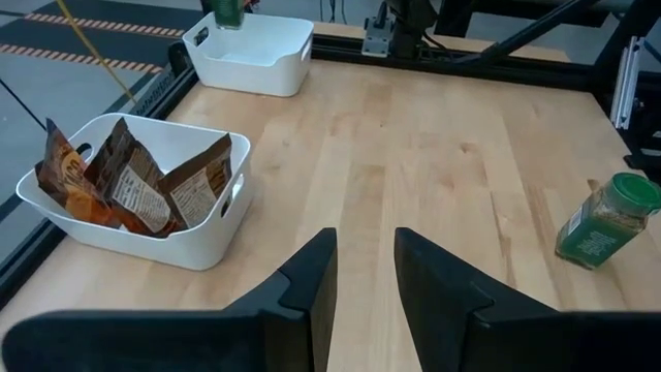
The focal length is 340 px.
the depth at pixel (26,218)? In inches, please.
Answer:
Roughly 55.2 in.
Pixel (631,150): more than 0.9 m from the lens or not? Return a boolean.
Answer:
false
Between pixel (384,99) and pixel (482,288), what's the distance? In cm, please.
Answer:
It's about 55.1 cm.
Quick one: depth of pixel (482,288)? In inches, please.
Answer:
Pixel (482,288) sits about 2.6 in away.
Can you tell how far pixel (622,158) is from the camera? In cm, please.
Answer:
50.4 cm, roughly.
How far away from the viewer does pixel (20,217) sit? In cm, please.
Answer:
140.2 cm, roughly.
